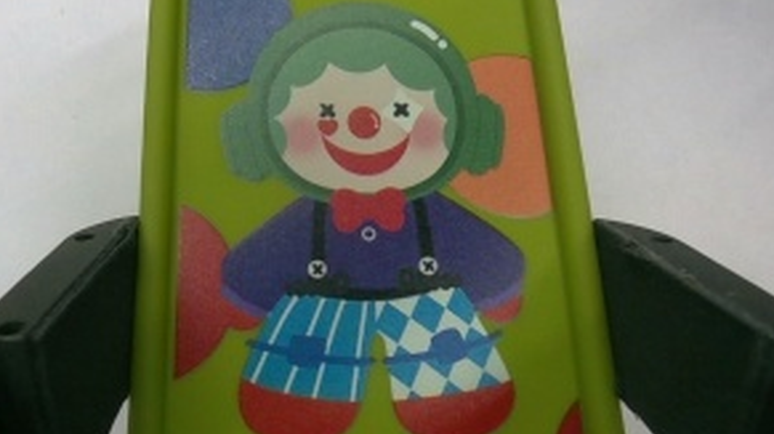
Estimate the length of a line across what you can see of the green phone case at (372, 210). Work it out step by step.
Physical size ~ 6.9 cm
Edges: (144, 210), (586, 210)
Apparent size = 586 - 144 = 442 px
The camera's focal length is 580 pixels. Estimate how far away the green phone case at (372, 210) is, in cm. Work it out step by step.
Distance from the camera = focal length * physical size / apparent size = 580 * 6.9 / 442 = 9.1 cm
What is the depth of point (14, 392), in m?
0.062
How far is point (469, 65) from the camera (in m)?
0.096
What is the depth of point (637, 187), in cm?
17.5
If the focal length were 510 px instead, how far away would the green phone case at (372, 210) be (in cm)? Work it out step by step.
Distance from the camera = focal length * physical size / apparent size = 510 * 6.9 / 442 = 8.0 cm
